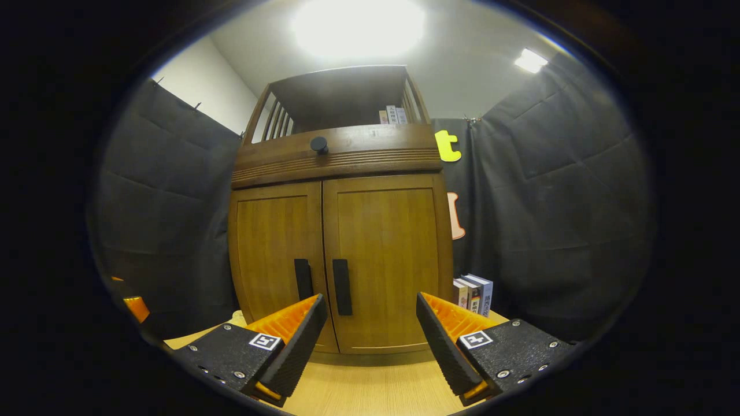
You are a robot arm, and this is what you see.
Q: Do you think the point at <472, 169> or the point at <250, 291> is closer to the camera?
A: the point at <250, 291>
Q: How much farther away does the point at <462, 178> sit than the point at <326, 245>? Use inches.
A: around 29in
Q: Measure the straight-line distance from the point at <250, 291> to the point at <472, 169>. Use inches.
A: around 50in
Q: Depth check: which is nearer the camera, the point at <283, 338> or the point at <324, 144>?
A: the point at <283, 338>
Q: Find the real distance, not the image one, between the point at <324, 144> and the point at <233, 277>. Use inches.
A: around 18in
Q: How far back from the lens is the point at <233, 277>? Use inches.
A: around 14in
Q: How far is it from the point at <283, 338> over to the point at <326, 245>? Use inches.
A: around 12in
